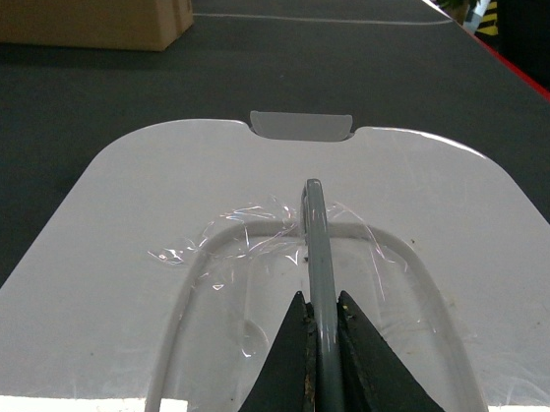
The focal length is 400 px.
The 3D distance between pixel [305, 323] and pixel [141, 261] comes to 88 mm.
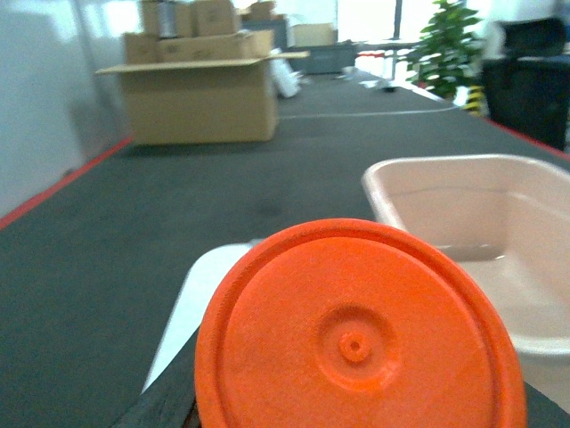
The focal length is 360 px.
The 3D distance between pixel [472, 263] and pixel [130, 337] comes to 460 mm.
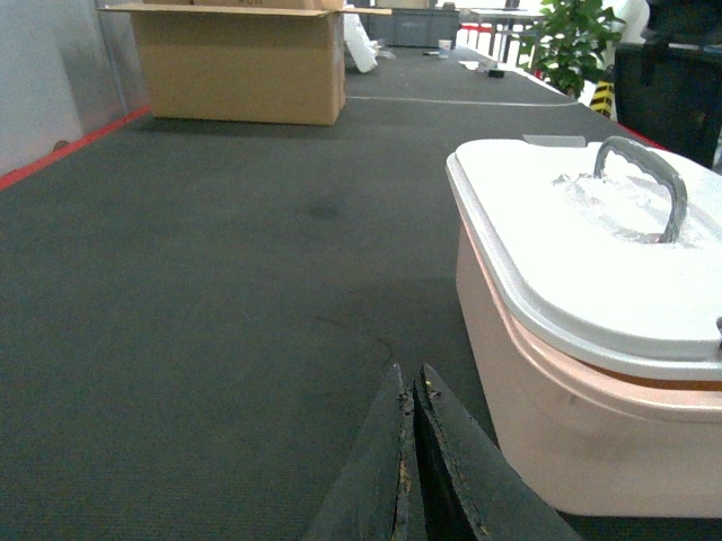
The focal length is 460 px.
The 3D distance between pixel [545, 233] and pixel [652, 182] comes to 162 mm.
